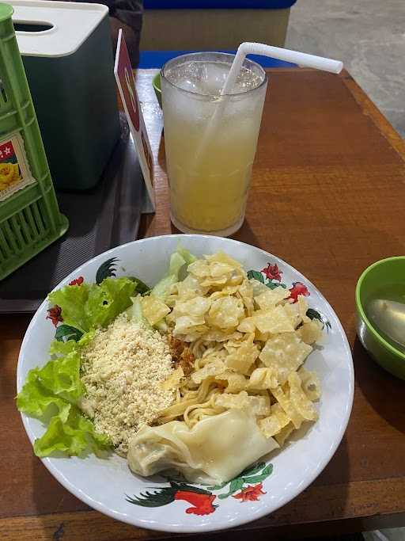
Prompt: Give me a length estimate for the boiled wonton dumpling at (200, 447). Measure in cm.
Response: It's 9.2 centimetres long.

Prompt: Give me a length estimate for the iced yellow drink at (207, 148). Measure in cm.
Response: It's 14.4 centimetres long.

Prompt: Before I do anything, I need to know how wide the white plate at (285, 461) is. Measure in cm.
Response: About 20.1 centimetres across.

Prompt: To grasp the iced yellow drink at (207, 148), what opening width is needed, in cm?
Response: Looks like 7.4 centimetres.

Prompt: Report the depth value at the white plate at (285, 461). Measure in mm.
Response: It's about 398 millimetres away.

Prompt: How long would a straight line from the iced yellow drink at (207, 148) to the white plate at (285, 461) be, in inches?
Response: About 9.7 inches, straight-line.

